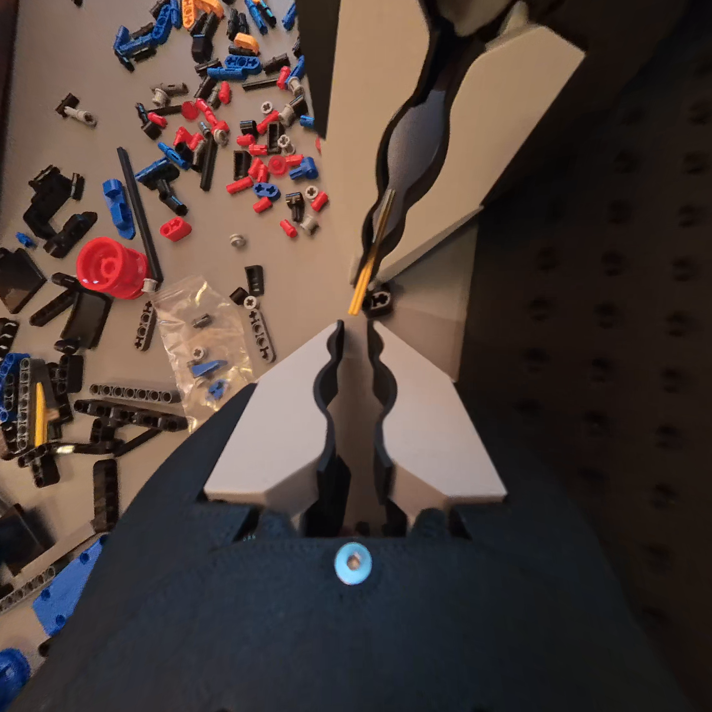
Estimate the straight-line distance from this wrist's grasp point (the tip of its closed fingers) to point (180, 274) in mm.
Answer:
113

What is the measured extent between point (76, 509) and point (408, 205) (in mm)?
244

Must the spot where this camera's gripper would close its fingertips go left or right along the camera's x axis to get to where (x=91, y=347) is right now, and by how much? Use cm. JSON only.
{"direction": "left", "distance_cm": 16.1}

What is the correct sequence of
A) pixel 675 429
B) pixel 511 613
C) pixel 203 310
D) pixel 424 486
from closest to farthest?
1. pixel 511 613
2. pixel 424 486
3. pixel 675 429
4. pixel 203 310

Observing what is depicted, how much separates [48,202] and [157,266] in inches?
3.71

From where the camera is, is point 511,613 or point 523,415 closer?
point 511,613

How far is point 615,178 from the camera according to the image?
0.397 ft

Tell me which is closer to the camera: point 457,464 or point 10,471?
point 457,464

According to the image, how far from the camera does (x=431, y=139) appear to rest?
0.515 ft

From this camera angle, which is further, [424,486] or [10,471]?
[10,471]

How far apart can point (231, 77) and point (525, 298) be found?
0.214 metres

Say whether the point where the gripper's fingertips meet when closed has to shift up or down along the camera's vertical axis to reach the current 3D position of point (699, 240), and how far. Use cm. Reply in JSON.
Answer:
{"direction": "up", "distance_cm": 2.8}

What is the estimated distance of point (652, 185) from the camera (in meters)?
0.119

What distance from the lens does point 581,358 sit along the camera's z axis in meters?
0.118

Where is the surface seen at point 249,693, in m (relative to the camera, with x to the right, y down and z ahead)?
(-0.013, 0.042, 0.037)

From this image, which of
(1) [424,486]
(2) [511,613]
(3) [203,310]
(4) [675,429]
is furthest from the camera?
(3) [203,310]

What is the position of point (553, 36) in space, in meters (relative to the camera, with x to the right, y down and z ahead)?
(0.048, -0.078, 0.073)

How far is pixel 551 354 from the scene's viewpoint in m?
0.120

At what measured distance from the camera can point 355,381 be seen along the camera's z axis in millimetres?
154

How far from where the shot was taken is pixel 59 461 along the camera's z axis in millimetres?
181

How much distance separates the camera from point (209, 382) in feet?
0.548

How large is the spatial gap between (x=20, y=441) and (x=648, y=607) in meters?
0.317

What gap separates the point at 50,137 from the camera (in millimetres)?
207

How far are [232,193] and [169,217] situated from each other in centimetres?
4.4

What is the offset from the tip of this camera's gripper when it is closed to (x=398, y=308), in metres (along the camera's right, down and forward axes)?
(0.022, -0.009, 0.001)

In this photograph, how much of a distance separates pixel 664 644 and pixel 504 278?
0.143 m

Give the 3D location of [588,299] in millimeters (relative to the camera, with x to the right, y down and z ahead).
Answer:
(93, -22, 119)
